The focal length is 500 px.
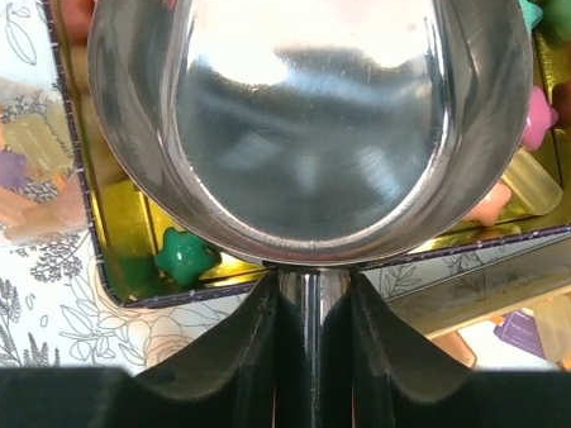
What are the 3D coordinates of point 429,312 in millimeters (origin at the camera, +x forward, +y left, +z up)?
(173, -51, -35)

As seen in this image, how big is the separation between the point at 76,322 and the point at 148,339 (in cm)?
3.3

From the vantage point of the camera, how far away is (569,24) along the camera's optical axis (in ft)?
0.568

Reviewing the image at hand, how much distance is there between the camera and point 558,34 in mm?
180

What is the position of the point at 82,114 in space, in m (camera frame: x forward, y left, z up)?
(0.165, 0.065, 0.032)

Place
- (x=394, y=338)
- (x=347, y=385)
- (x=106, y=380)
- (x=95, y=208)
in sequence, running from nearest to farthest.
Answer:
(x=106, y=380), (x=394, y=338), (x=347, y=385), (x=95, y=208)

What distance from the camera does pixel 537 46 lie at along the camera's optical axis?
19.4 centimetres

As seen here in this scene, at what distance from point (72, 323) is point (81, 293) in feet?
0.047

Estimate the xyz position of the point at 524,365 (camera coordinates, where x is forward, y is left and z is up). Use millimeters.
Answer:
(194, -98, -62)

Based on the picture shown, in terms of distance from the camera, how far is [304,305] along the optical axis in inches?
4.67

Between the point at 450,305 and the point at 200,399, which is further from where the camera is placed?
the point at 450,305

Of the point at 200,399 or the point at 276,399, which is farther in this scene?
the point at 276,399

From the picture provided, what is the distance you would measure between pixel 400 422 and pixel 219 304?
0.165m

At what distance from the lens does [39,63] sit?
8.58 inches

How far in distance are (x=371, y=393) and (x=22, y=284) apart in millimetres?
190

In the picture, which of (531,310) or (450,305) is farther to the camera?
(531,310)

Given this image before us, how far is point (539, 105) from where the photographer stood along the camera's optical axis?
7.03 inches

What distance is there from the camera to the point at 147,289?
186 mm

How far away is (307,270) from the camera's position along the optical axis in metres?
0.121

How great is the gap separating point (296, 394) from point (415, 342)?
0.038 metres

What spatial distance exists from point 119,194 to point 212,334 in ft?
0.336

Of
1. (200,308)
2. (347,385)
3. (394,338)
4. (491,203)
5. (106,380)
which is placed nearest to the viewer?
(106,380)

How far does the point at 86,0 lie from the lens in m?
0.187
